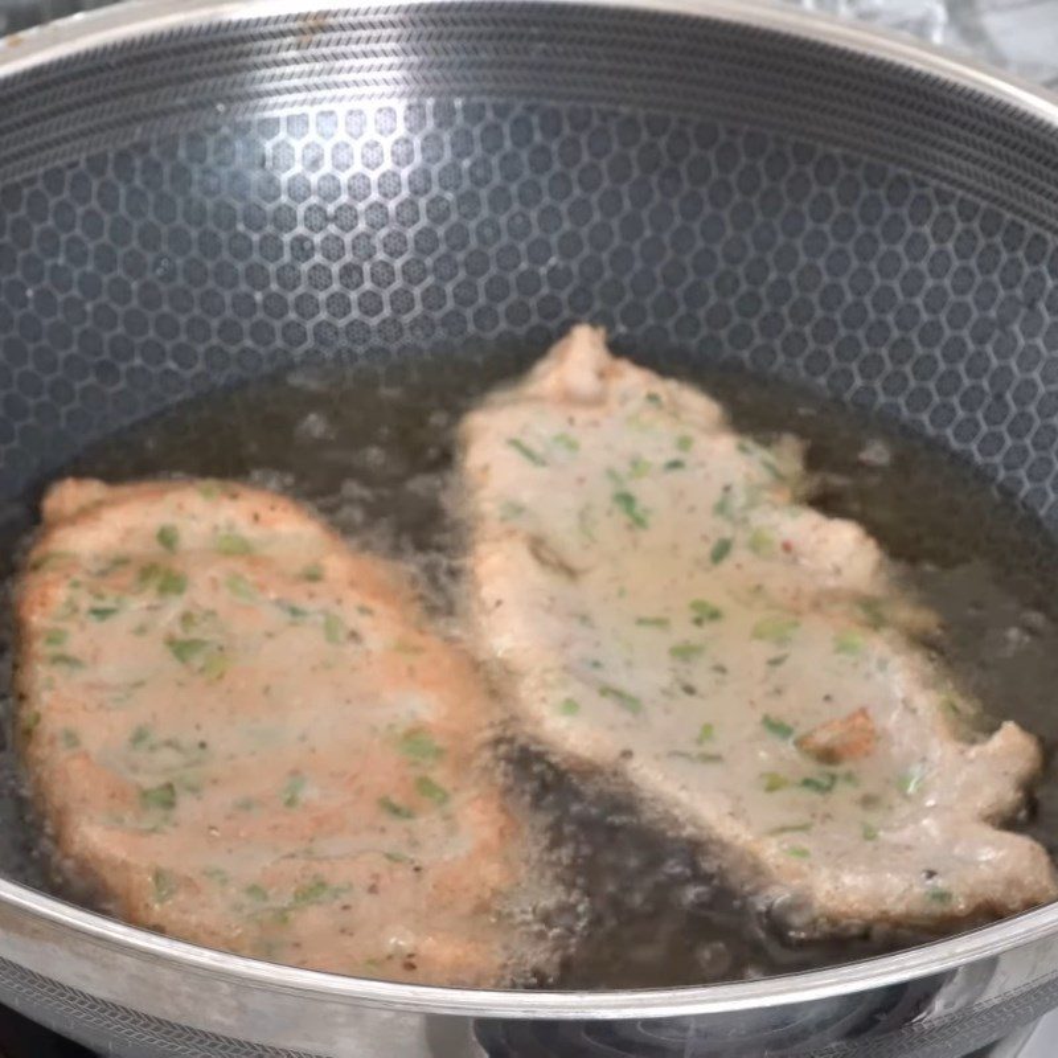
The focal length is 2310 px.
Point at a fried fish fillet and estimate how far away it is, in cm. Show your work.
Location: (259, 734)
Edge pixels: (45, 504), (501, 980)
Apparent size = √((501 - 45)² + (980 - 504)²) = 659 px
Physical size ≈ 14.5 cm
Depth = focal length × physical size / apparent size = 2310 × 14.5 / 659 = 50.8 cm
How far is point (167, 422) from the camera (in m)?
0.603
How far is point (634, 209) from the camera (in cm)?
62.4
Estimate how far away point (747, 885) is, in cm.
49.2
